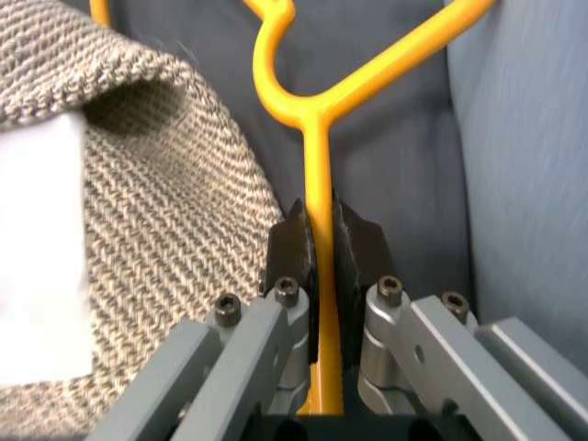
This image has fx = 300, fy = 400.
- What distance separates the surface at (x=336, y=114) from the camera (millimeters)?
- 134 mm.
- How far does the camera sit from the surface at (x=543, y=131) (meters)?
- 0.10 m.
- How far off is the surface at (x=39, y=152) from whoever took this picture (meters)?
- 0.13 m.
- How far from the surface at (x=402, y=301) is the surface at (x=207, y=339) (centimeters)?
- 6 cm.
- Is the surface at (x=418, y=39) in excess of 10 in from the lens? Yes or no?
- No.
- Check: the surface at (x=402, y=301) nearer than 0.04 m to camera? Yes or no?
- No.
